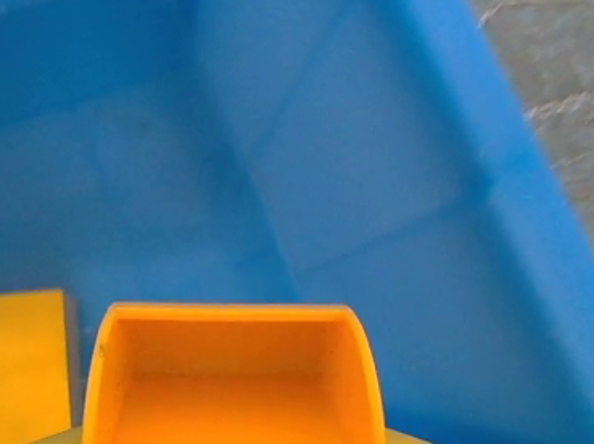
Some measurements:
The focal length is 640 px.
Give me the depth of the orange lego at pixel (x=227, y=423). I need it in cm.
About 8.0 centimetres.
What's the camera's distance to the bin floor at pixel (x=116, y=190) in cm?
I'd estimate 18.7 centimetres.
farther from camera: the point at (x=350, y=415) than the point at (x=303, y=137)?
No
